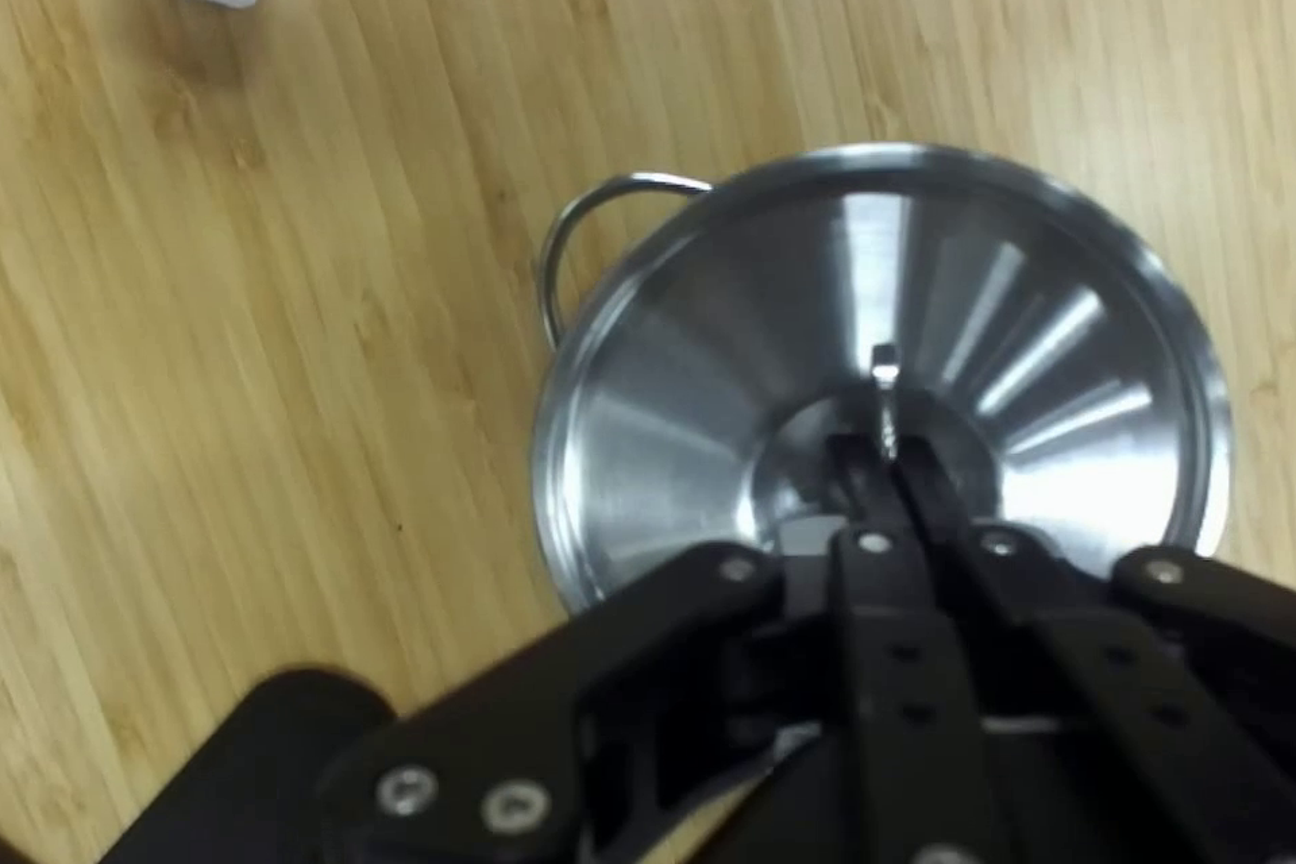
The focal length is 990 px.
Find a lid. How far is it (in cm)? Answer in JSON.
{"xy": [683, 390], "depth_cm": 17.7}
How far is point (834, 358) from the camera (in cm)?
17.3
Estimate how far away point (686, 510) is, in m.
0.179
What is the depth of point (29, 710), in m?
0.277
